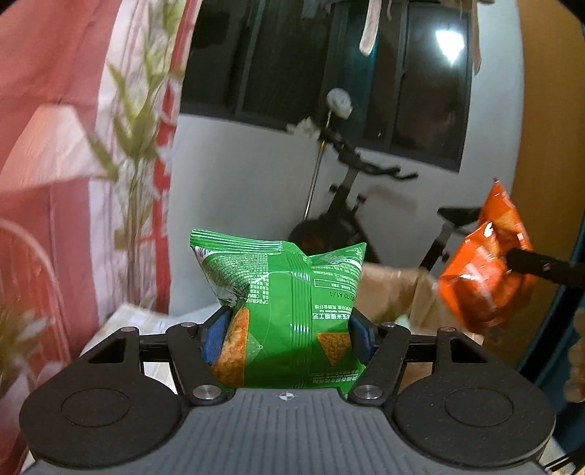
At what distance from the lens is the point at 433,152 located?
4.476ft

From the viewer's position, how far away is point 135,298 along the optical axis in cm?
65.5

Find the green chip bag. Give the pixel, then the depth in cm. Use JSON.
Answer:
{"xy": [282, 292], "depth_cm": 11.7}

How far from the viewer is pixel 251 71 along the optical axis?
130.9 centimetres

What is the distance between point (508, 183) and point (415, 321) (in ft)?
3.867

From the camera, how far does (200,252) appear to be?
0.135 m

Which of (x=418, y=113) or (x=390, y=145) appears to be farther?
(x=390, y=145)

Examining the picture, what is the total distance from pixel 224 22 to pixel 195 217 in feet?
3.558

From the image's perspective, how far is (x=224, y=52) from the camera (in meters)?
1.162

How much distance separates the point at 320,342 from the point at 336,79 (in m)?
2.062

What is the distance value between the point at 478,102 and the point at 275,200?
1325 mm

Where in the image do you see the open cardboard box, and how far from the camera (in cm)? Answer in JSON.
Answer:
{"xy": [395, 292], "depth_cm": 45.6}

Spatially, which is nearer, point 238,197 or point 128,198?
point 128,198

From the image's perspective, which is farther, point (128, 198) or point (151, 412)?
point (128, 198)

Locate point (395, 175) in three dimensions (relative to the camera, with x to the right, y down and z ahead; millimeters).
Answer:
(605, -397, 1423)

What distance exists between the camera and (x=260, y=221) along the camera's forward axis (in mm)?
1541

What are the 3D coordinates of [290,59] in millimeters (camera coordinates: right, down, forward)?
(15, -1214, 1476)

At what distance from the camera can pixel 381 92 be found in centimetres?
157.3

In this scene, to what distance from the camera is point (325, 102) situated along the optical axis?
1.712 metres
